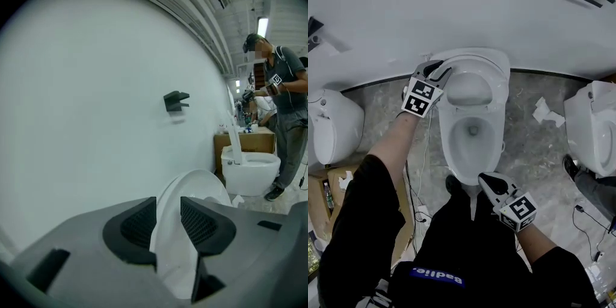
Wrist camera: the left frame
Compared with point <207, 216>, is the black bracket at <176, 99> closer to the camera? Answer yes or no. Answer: No
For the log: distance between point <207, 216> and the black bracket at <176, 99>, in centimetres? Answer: 62.1 centimetres
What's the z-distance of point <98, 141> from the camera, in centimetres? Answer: 31.1 centimetres
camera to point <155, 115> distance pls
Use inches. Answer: 18.3 inches
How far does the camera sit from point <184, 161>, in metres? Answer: 0.648 metres
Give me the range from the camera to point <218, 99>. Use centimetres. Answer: 138.9 centimetres
